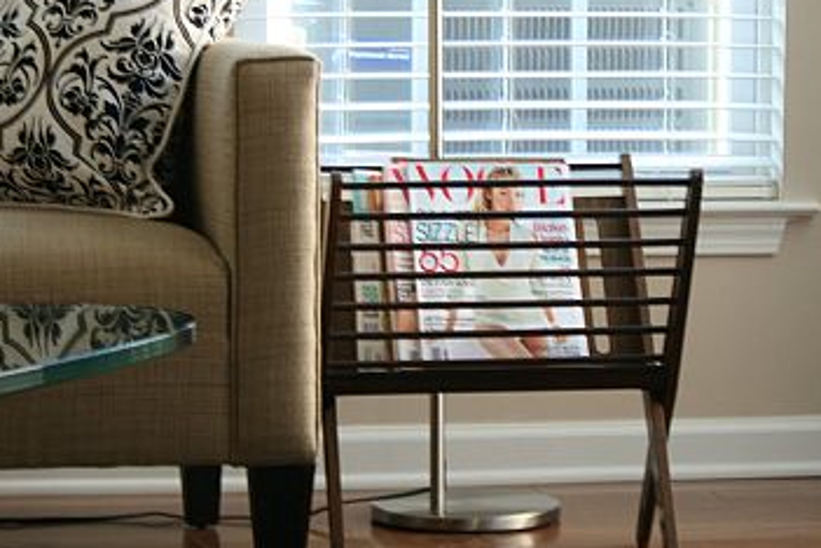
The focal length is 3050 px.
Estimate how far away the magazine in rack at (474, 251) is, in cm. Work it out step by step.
Edge pixels: (386, 207), (572, 207)
True size ≈ 25.6 cm
Apparent size = 572 − 386 = 186 px
Depth = focal length × true size ÷ apparent size = 3050 × 25.6 ÷ 186 = 419.8 cm
